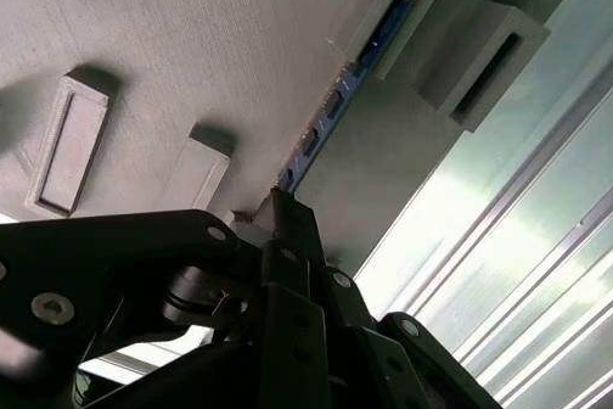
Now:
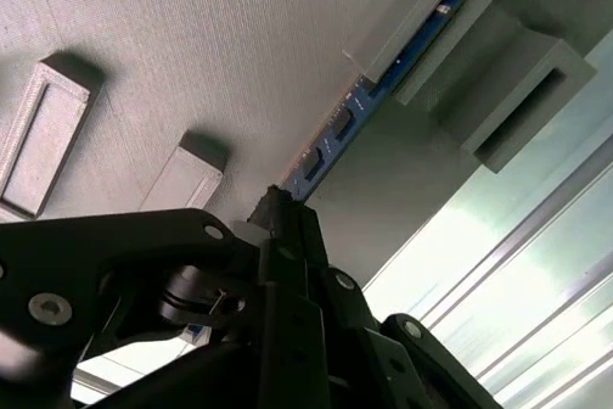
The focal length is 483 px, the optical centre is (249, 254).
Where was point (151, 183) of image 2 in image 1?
[168, 173]
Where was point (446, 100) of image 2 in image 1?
[424, 73]
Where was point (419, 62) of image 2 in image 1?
[389, 41]
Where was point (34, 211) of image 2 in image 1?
[69, 207]
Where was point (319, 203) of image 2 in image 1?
[318, 179]
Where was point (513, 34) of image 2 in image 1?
[477, 7]
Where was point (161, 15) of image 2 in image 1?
[164, 24]
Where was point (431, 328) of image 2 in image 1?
[437, 288]
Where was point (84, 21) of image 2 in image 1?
[99, 37]
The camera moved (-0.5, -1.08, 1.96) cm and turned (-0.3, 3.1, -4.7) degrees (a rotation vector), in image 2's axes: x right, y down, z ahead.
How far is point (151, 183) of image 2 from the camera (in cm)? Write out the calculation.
In image 1: (168, 173)
Lens distortion: small
Without the rotation = (168, 173) rotated by (0.3, -3.1, 4.7) degrees = (148, 162)
Shift in y = 162 − 183 = -21 px
Pixels from centre = 162 − 254 = -92 px
Depth = (focal length × move down − pixels from centre × move ahead) ÷ shift = (483 × (-1.08) − (-92) × 1.96) ÷ (-21) = (-521.64 − (-180.32)) ÷ (-21) = -341.32 ÷ (-21) = 16.3 cm
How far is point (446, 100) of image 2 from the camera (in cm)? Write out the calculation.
In image 1: (424, 73)
Lens distortion: small
Without the rotation = (424, 73) rotated by (0.3, -3.1, 4.7) degrees = (409, 87)
Shift in x = 409 − 446 = -37 px
Pixels from centre = 409 − 249 = 160 px
Depth = (focal length × move right − pixels from centre × move ahead) ÷ shift = (483 × (-0.5) − 160 × 1.96) ÷ (-37) = (-241.5 − 313.6) ÷ (-37) = -555.1 ÷ (-37) = 15.0 cm
